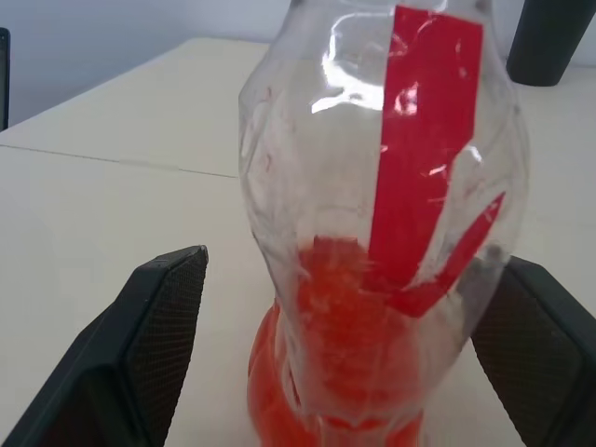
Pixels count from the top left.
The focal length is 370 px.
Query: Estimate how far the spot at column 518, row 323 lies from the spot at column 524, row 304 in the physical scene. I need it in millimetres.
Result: Looks like 4 millimetres.
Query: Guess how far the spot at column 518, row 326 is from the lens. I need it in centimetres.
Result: Roughly 7.3 centimetres from the viewpoint.
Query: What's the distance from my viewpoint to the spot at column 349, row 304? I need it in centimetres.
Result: About 6.1 centimetres from the camera.
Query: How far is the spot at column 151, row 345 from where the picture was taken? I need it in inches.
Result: 2.5 inches, roughly.
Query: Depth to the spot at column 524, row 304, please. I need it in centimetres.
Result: I'd estimate 7.2 centimetres.
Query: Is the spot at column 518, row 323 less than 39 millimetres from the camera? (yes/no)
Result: no
